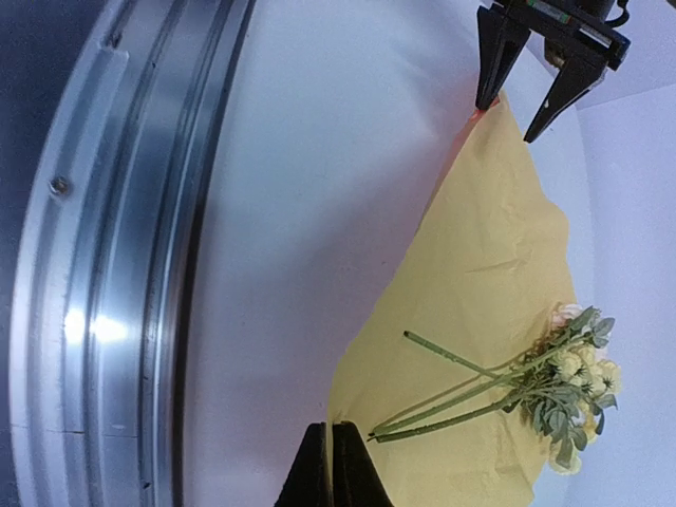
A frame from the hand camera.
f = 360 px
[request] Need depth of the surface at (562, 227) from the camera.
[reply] Around 465 millimetres
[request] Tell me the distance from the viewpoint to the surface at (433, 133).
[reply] Around 319 millimetres
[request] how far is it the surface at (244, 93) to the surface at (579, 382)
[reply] Around 480 millimetres
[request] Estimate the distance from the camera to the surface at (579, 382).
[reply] Around 366 millimetres
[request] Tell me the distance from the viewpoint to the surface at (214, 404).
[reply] Around 191 millimetres
